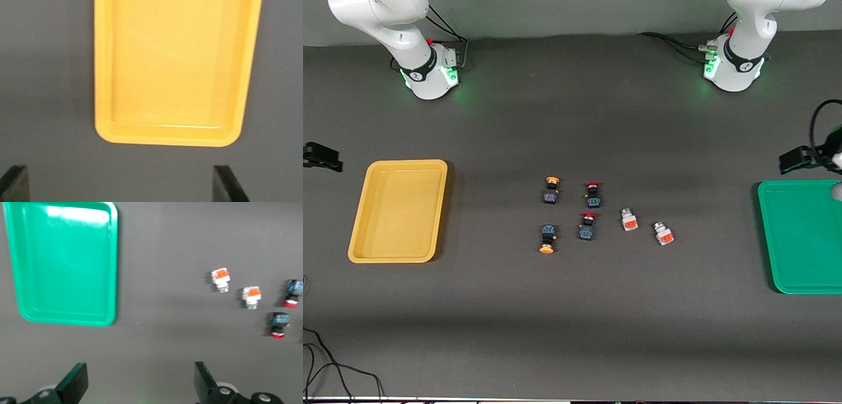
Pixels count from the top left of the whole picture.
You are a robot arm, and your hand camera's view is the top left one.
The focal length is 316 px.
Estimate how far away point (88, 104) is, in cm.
59.1
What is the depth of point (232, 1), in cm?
52.4
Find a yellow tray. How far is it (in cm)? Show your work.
Pixel: (174, 49)
Edges: (94, 47), (253, 53)
Span in the image = sqrt((253 - 94)^2 + (53 - 47)^2) = 159 px
Physical span ≈ 26.6 cm
Depth = focal length * physical span / span in the image = 316 * 26.6 / 159 = 52.9 cm
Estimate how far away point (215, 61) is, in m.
0.56
